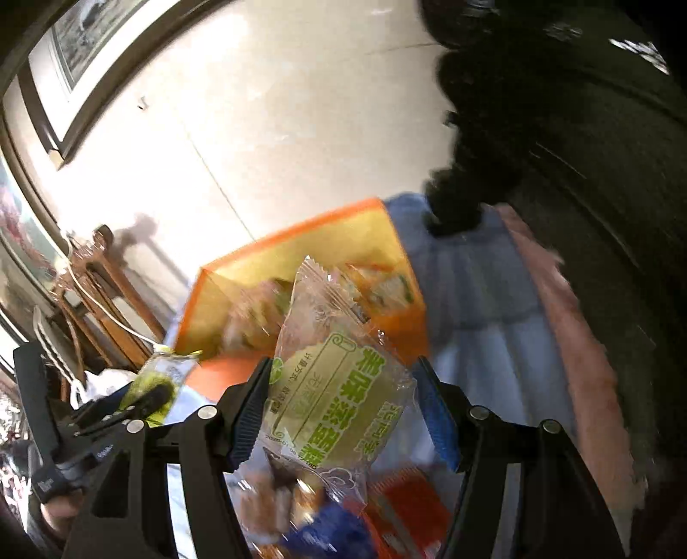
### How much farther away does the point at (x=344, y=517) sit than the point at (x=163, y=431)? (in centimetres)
10.9 cm

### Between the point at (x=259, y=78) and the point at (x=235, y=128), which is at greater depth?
the point at (x=235, y=128)

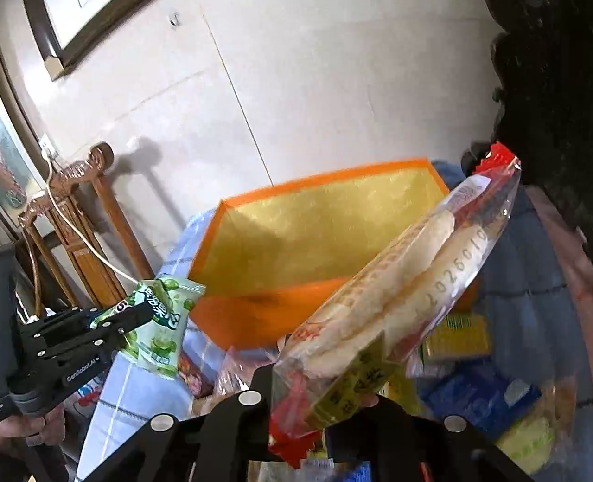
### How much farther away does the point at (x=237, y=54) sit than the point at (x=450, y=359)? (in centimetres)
18.5 cm

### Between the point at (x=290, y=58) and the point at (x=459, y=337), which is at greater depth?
the point at (x=290, y=58)

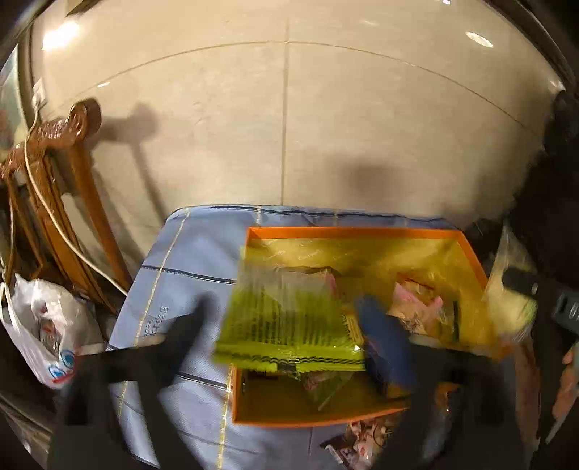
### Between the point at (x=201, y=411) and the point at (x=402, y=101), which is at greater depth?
the point at (x=402, y=101)

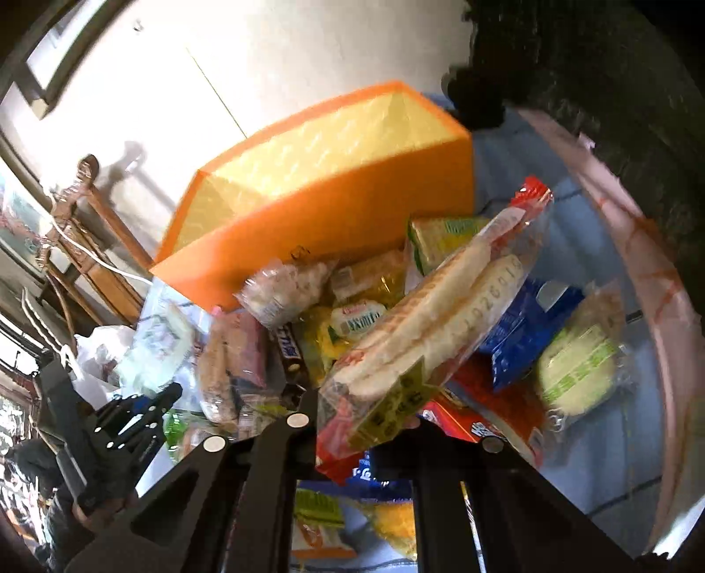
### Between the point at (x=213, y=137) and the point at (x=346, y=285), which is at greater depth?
the point at (x=213, y=137)

